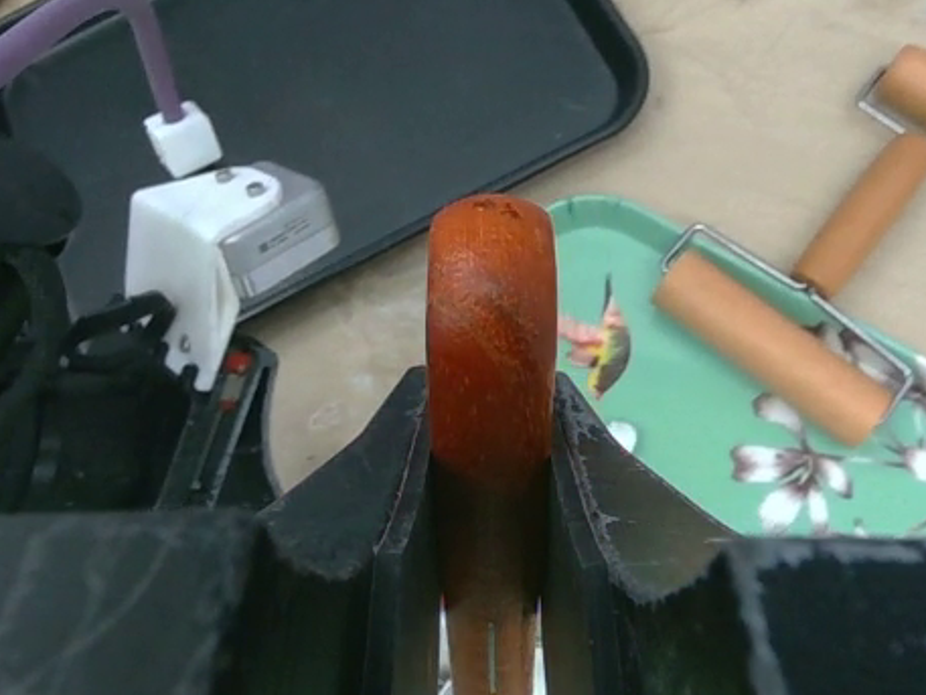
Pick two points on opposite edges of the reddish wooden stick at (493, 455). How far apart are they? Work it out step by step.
True span ≈ 1.4 cm
Endpoints: (434, 455), (548, 455)
Span in the image = 548 - 434 = 114 px
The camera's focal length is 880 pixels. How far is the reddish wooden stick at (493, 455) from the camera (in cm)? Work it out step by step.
Distance from the camera = focal length * true span / span in the image = 880 * 1.4 / 114 = 10.8 cm
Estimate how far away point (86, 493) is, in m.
0.26
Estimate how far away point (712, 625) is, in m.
0.04
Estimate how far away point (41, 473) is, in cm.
25.0
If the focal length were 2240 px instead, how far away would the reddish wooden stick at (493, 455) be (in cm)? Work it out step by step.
Distance from the camera = focal length * true span / span in the image = 2240 * 1.4 / 114 = 27.5 cm
